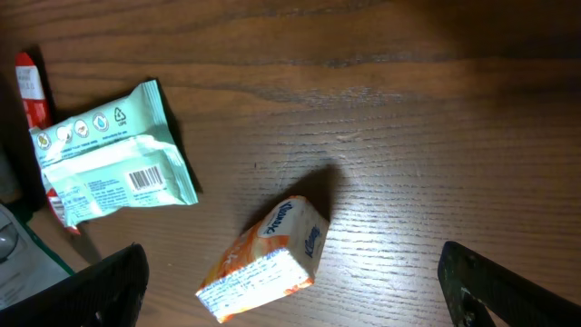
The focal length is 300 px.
### With the origin at the orange pocket tissue pack @ x=267, y=266 and x increasing to the right in the image, is the barcode @ x=146, y=178's x coordinate negative or positive?
(A) positive (B) negative
(B)

### If I draw an arrow from the teal packet @ x=112, y=163 to the gripper, does it point left or right?
(A) right (B) left
(A)

### If the teal packet @ x=112, y=163 and the orange pocket tissue pack @ x=267, y=266 swapped places, which one would move rightward in the picture, the teal packet @ x=112, y=163 or the orange pocket tissue pack @ x=267, y=266?
(A) the teal packet (B) the orange pocket tissue pack
(A)

### Hit the barcode @ x=146, y=178 from its left side, as seen in the image: would it move toward the picture's middle?
(A) yes (B) no
(A)

